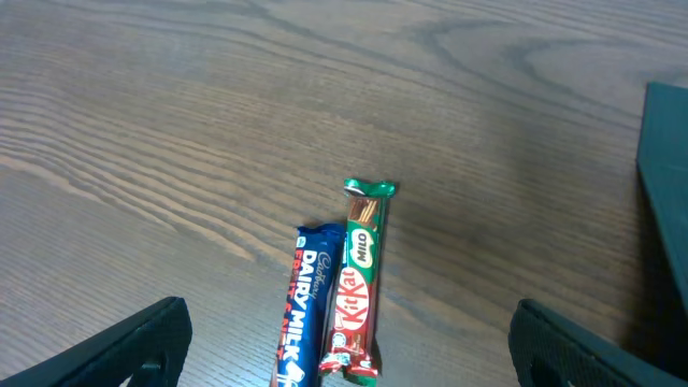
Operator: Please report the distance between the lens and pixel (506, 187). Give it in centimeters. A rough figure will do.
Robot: 27 cm.
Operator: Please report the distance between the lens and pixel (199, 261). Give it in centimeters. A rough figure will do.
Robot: 28 cm.
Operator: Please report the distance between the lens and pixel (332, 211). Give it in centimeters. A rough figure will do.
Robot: 28 cm.
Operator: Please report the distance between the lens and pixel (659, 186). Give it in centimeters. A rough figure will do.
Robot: 25 cm.
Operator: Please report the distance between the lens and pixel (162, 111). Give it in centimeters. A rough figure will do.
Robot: 34 cm.
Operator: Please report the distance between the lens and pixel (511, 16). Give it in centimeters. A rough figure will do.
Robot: 33 cm.
